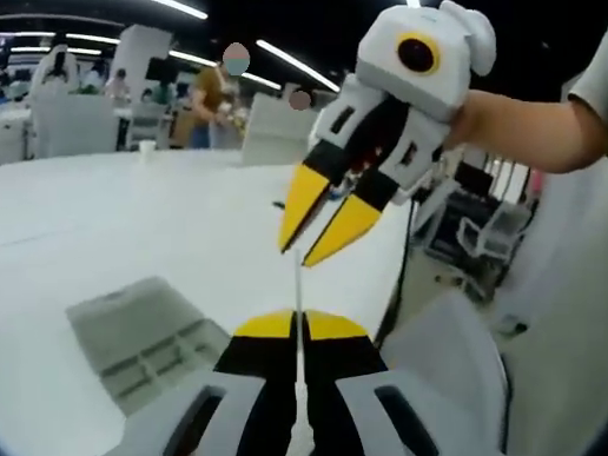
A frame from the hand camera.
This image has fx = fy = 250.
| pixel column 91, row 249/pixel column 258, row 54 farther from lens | Pixel column 258, row 54 |
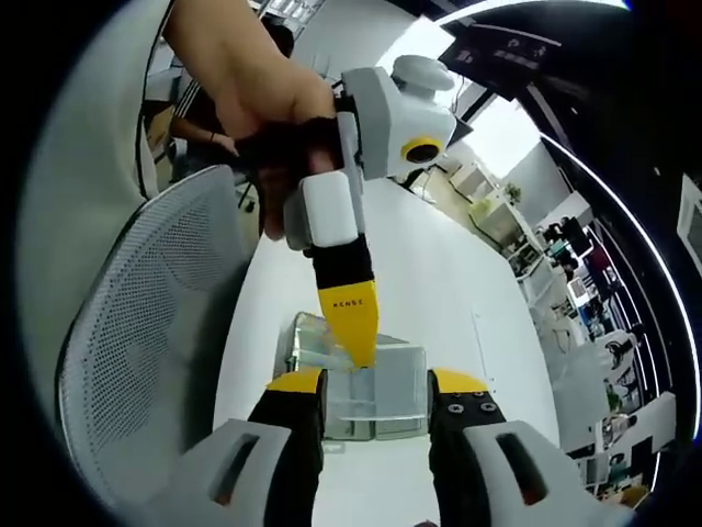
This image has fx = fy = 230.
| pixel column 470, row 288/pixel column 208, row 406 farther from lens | Pixel column 470, row 288 |
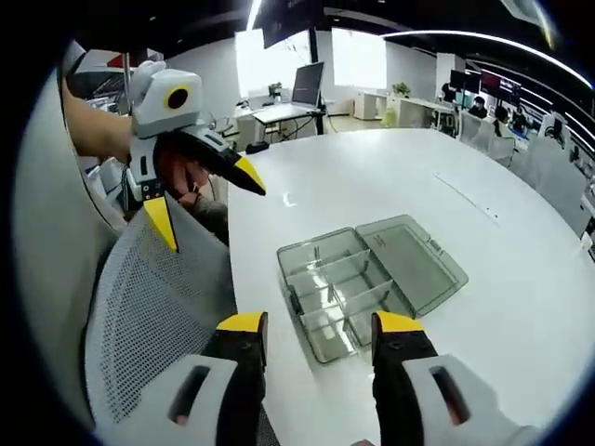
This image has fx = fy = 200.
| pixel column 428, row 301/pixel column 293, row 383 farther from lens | Pixel column 428, row 301 |
